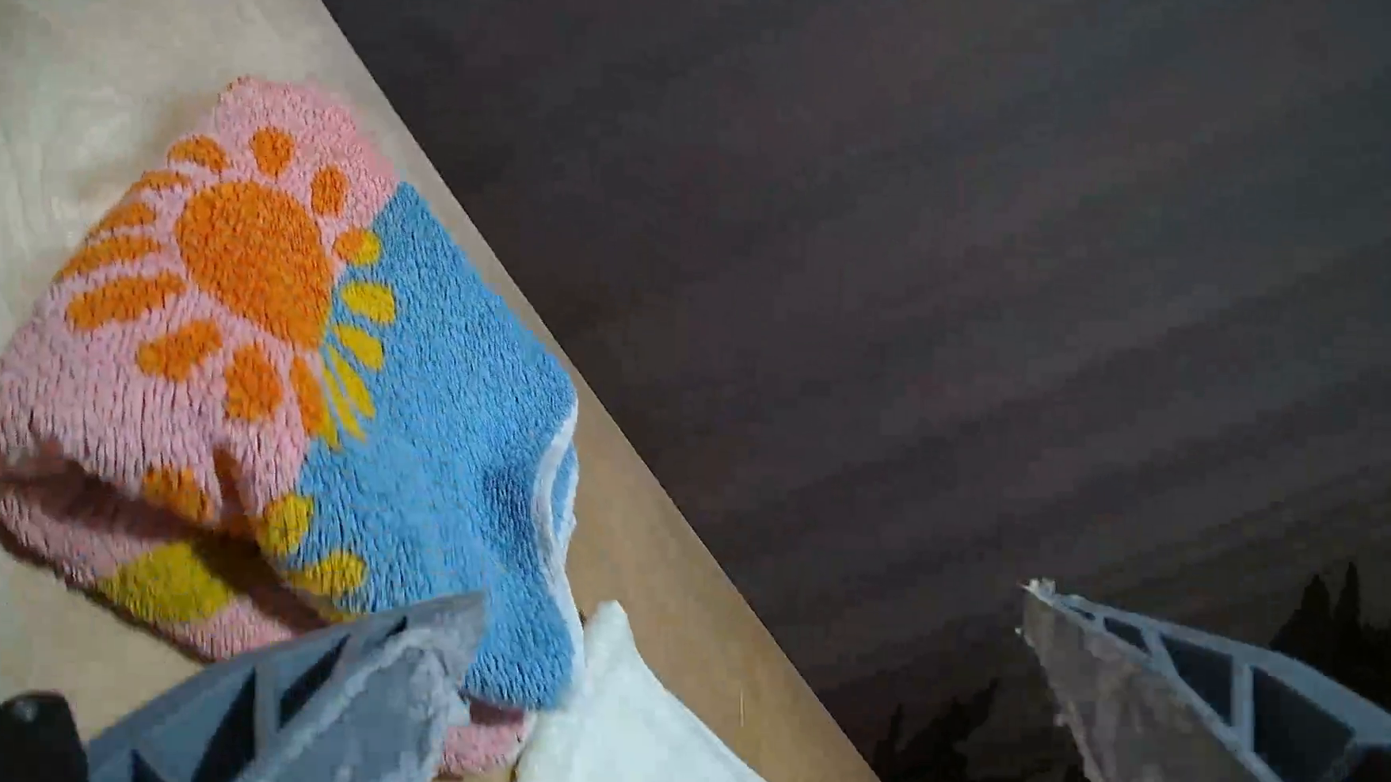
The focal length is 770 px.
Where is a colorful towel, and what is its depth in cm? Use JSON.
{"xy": [299, 356], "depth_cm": 17.3}
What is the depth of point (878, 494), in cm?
112.6
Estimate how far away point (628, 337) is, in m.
1.017
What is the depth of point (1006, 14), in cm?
80.2
